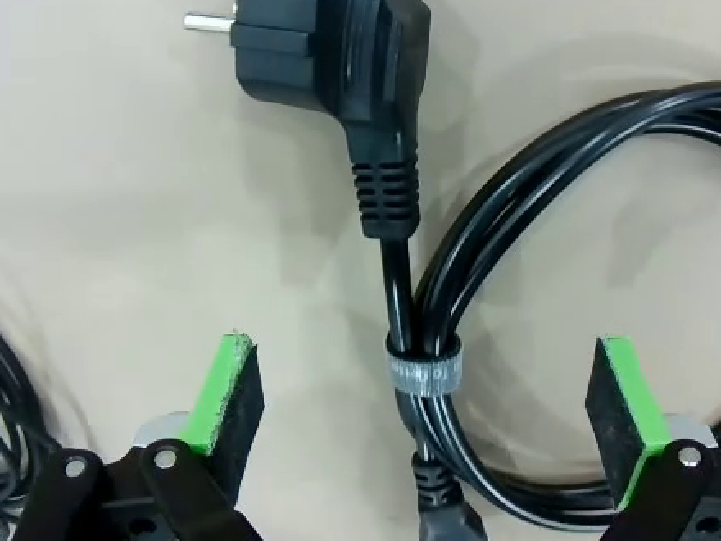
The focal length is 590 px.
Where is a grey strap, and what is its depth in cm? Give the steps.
Pixel: (420, 369)
Opposite edges: (391, 374), (461, 372)
Size in pixels = sqrt((461 - 391)**2 + (374 - 372)**2) = 70 px
True size ~ 1.9 cm
Depth = focal length * true size / size in pixels = 590 * 1.9 / 70 = 16.0 cm
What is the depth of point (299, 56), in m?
0.116
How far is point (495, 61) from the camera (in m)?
0.145
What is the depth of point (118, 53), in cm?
14.6
